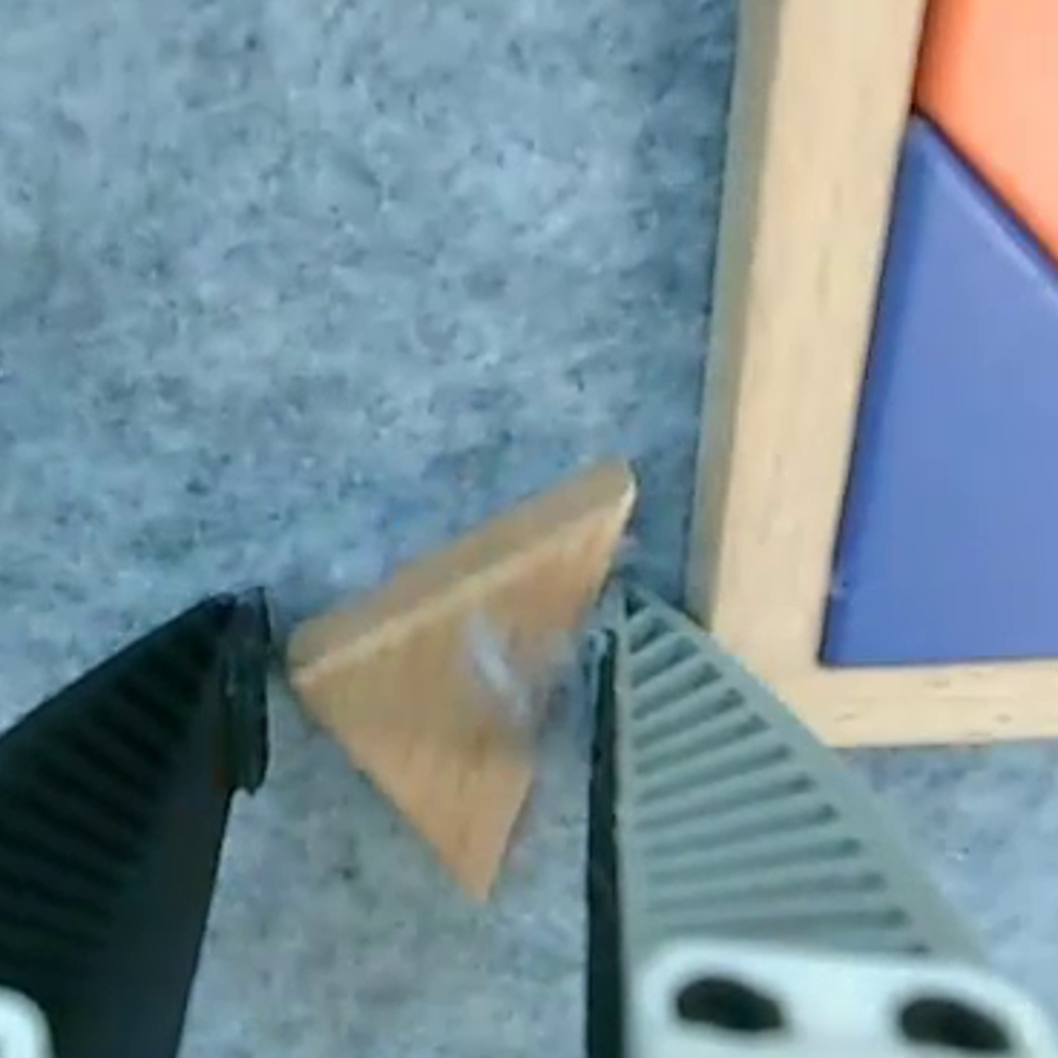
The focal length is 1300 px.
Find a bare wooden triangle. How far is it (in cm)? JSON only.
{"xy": [449, 677], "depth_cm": 11.9}
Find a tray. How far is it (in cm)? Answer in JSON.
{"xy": [823, 145], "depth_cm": 9.2}
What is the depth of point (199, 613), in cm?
11.6
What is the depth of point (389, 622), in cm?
11.6
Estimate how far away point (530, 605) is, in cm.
11.5
